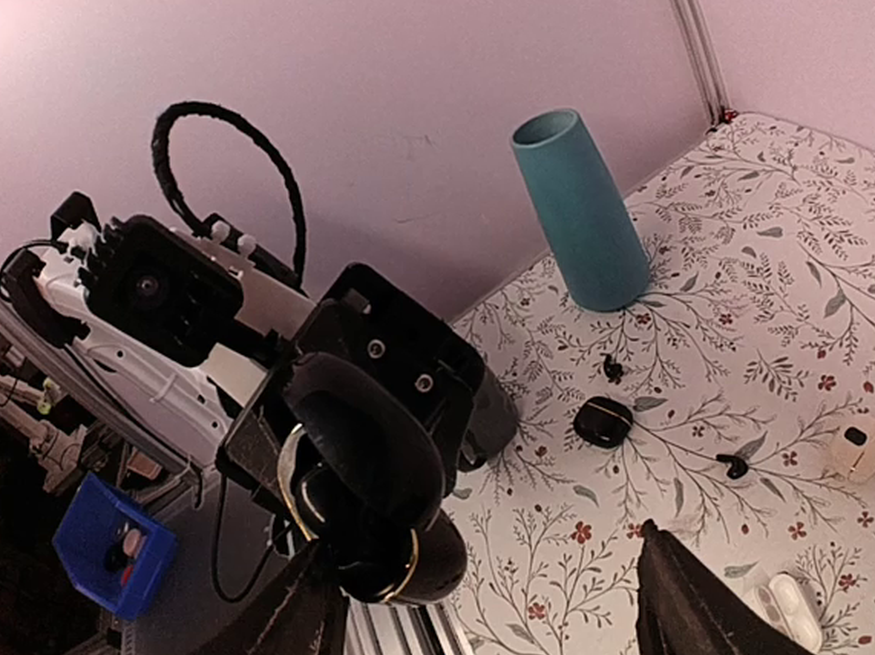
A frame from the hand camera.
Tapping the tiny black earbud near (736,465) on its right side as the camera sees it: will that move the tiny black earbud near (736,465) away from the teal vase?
no
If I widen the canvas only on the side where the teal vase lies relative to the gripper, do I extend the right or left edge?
right
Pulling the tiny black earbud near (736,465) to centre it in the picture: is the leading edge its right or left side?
left
